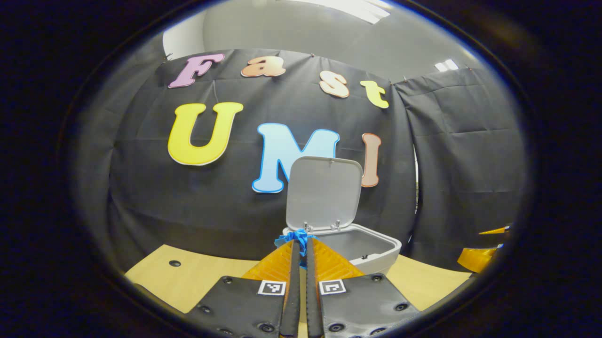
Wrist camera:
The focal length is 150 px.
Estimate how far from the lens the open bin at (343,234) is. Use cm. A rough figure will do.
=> 37 cm
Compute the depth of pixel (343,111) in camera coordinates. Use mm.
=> 747 mm
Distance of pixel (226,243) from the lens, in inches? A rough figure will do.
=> 21 in
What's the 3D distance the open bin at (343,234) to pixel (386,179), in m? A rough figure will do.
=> 0.61 m
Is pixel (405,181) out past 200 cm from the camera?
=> nope
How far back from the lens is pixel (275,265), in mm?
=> 87 mm
